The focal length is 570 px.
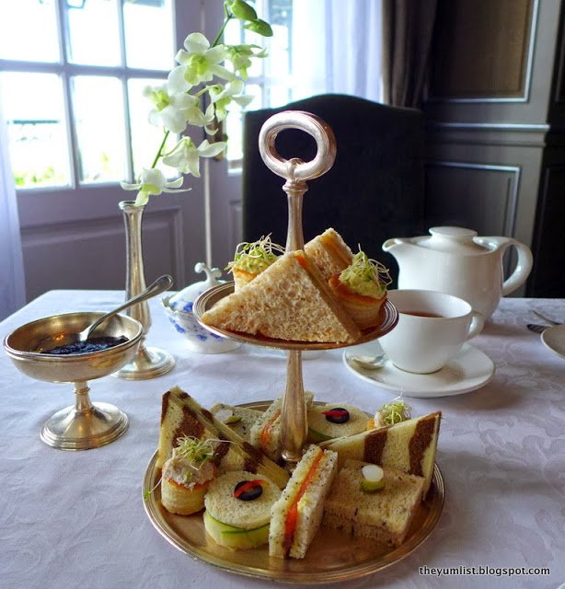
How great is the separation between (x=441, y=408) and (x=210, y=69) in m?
0.52

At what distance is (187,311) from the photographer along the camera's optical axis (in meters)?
0.89

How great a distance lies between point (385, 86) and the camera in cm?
229

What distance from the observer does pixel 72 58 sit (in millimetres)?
1770

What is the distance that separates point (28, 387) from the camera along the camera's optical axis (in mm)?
792

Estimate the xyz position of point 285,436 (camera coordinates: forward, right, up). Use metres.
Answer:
(0.60, 0.00, -0.15)

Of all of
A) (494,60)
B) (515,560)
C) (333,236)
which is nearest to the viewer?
(515,560)

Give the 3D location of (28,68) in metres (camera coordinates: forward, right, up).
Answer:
(1.68, -0.75, 0.67)

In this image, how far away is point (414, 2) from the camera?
2240 millimetres

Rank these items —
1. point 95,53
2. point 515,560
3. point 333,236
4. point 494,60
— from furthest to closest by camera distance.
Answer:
point 494,60, point 95,53, point 333,236, point 515,560

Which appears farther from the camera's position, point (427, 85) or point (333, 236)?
point (427, 85)

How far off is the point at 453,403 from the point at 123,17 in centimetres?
170

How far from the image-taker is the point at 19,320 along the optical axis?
3.38 feet

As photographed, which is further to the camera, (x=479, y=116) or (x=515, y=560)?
(x=479, y=116)

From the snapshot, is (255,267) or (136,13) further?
(136,13)

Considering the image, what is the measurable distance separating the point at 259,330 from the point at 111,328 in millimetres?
318

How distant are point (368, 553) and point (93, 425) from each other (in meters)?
0.36

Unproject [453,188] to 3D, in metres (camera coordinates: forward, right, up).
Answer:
(2.44, 0.73, 0.46)

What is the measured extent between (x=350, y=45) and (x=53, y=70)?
1117mm

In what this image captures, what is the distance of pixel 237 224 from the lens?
2.41m

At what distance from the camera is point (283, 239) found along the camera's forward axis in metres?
1.54

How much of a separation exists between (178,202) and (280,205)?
763 mm

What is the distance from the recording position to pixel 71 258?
1.93m
